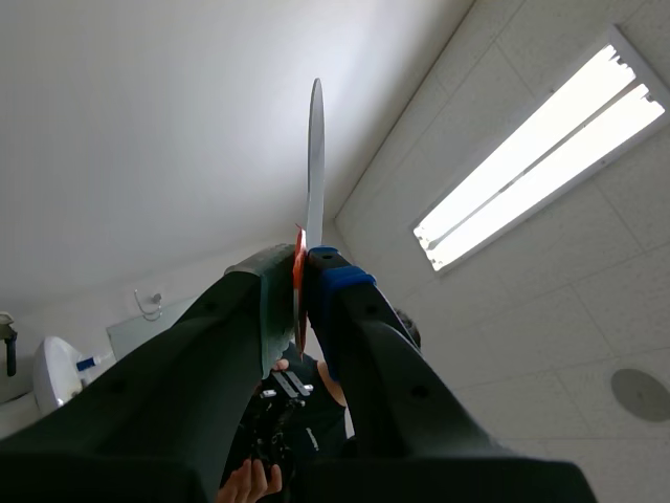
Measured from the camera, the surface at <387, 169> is 2189 mm away.
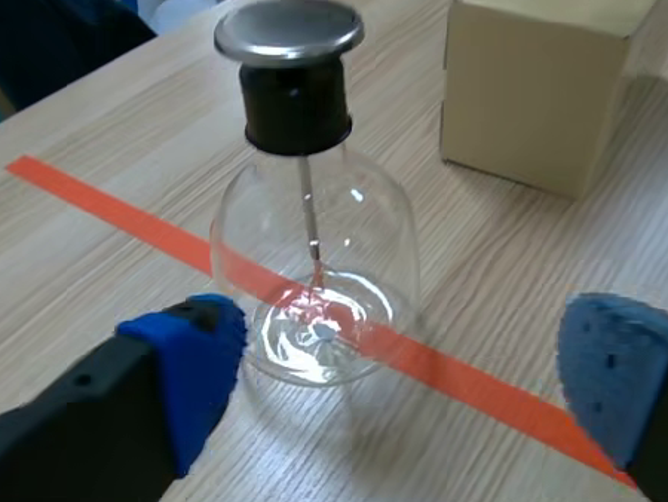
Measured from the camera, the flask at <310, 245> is 229 mm away.
